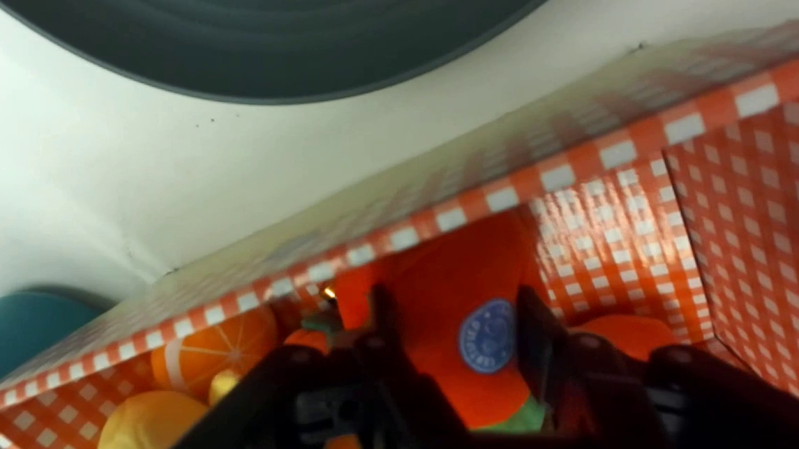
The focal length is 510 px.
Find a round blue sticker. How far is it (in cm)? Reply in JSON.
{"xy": [487, 337], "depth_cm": 15.1}
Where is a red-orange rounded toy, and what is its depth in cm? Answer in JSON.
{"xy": [432, 345], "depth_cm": 14.9}
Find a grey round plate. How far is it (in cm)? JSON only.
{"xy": [275, 58], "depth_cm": 16.9}
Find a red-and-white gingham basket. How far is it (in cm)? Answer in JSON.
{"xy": [405, 239], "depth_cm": 10.8}
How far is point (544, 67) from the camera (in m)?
0.18
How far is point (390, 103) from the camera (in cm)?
19.0
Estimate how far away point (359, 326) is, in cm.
15.5
